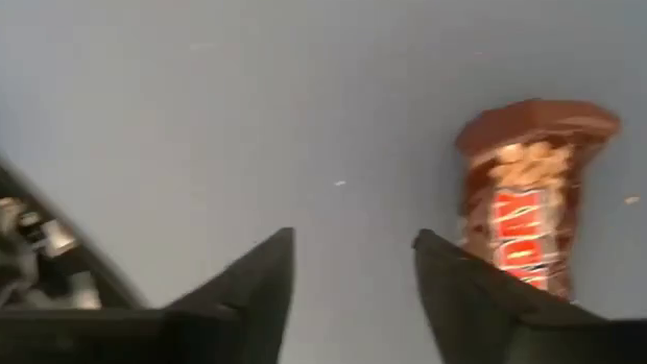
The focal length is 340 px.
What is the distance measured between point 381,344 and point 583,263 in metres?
0.095

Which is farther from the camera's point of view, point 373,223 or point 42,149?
point 42,149

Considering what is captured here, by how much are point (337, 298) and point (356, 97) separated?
0.317 ft

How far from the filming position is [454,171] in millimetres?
123

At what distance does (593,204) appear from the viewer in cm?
11.1

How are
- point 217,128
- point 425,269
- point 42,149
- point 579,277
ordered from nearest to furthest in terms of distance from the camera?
point 425,269 → point 579,277 → point 217,128 → point 42,149

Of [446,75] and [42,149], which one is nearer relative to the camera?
[446,75]

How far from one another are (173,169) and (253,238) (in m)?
0.054

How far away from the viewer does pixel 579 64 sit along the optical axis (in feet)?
0.324

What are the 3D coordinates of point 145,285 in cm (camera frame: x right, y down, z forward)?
(-11.4, 6.6, 21.7)

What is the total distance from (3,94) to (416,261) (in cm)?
24.8

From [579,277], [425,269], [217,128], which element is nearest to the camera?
[425,269]

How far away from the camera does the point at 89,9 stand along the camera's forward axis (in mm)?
154

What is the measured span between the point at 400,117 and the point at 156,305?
19.7cm

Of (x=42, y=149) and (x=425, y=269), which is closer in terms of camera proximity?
(x=425, y=269)

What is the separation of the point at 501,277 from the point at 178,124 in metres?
0.146

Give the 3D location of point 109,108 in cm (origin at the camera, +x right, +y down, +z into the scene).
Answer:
(-11.0, -3.7, 17.2)

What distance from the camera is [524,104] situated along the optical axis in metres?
0.104

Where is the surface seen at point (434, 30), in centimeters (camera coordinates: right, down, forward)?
(3.6, -4.9, 10.9)

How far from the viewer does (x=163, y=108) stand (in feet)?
0.525

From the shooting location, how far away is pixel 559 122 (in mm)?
93

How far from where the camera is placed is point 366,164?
134 millimetres

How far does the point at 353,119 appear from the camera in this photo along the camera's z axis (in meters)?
0.129
